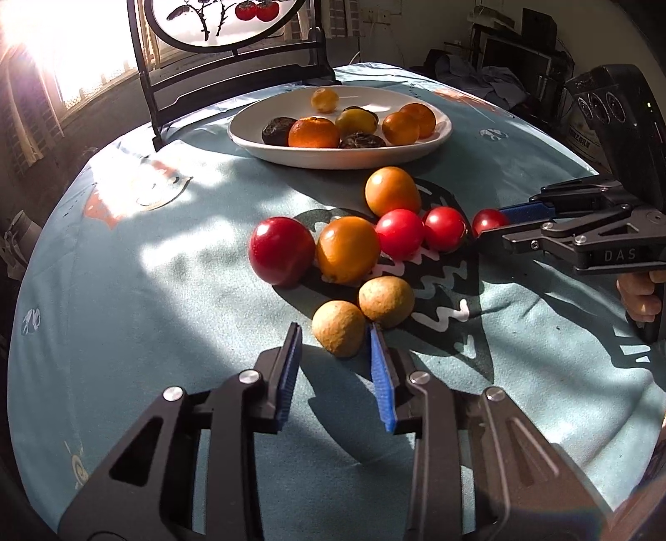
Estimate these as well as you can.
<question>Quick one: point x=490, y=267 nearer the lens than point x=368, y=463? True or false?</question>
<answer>False.</answer>
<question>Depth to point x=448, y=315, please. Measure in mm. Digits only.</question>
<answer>133</answer>
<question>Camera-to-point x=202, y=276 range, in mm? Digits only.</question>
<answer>153</answer>
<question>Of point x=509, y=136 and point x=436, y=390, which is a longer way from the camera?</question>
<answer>point x=509, y=136</answer>
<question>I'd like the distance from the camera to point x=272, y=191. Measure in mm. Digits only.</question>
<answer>208</answer>
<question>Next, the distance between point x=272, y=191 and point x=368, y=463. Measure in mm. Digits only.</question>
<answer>204</answer>
